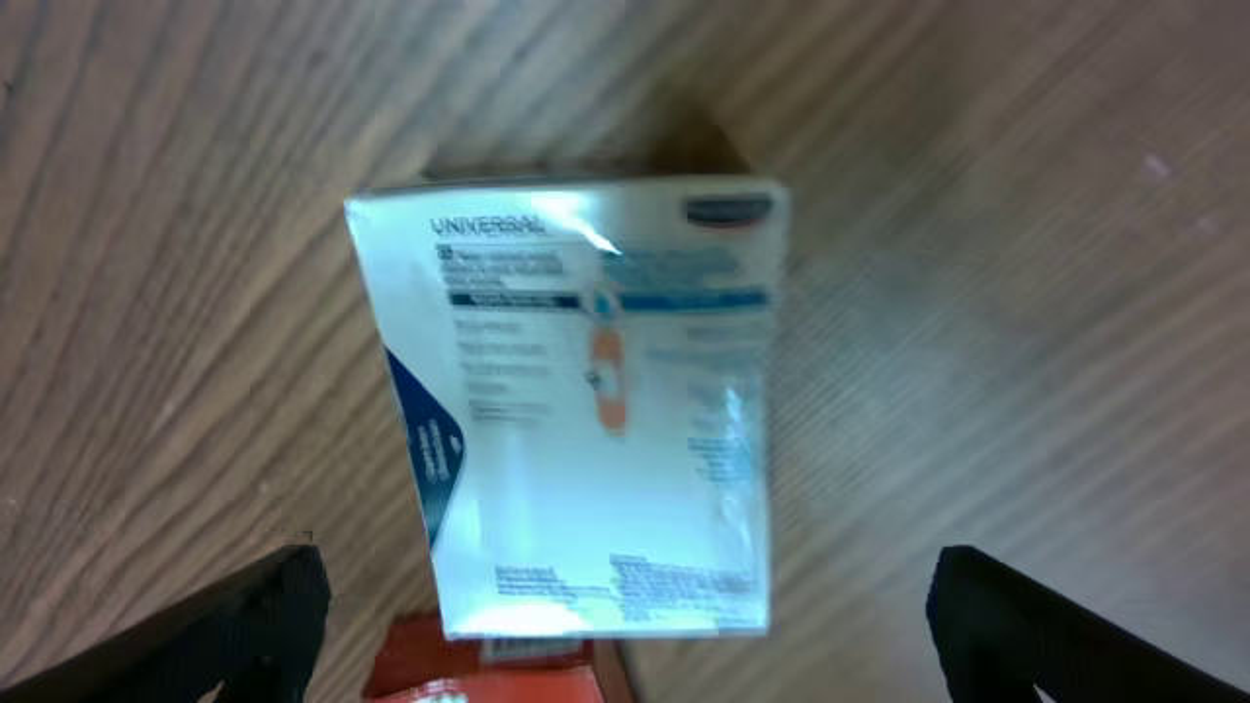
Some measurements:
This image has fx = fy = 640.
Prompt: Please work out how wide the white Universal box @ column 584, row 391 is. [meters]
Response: Best guess: 0.077 meters.

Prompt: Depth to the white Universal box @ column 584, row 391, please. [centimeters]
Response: Estimated at 12.9 centimeters.

